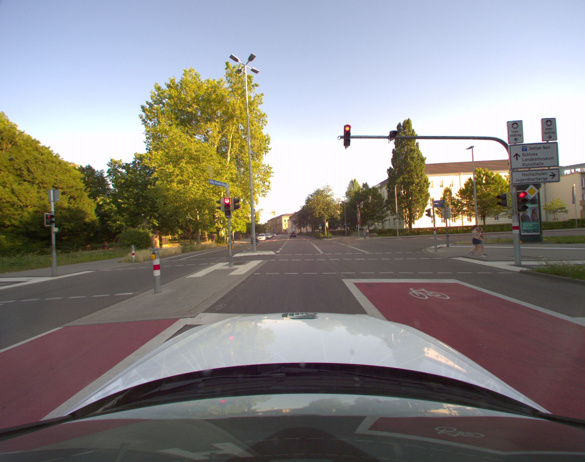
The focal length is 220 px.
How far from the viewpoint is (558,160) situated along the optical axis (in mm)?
8775

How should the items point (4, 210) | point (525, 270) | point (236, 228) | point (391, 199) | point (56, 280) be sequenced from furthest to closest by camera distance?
point (391, 199)
point (236, 228)
point (4, 210)
point (56, 280)
point (525, 270)

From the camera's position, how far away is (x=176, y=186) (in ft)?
81.6

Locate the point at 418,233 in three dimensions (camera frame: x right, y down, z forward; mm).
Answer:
(20816, 649, 37280)

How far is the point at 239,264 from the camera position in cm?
1112

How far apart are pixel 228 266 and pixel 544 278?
11445 millimetres

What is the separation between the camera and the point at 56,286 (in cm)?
828

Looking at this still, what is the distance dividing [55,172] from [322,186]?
127 feet

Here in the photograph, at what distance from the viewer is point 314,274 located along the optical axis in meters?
7.67

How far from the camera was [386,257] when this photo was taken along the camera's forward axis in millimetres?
12255

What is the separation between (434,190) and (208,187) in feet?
163

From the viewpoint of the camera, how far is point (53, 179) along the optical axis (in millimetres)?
26898

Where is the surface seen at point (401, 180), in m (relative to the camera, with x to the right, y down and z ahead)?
(18.61, -8.62, 38.72)

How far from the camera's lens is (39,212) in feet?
85.3

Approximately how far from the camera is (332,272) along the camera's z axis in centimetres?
811

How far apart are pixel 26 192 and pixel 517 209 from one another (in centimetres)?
4776

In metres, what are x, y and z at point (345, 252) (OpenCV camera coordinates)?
(3.57, 1.61, 16.00)

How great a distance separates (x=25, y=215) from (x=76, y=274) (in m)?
21.5

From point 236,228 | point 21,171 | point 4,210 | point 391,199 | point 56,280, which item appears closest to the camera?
point 56,280

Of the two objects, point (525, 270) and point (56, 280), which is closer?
point (525, 270)

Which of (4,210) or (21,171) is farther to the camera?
(21,171)

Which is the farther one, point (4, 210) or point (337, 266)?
point (4, 210)

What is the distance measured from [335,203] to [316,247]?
79.5 ft
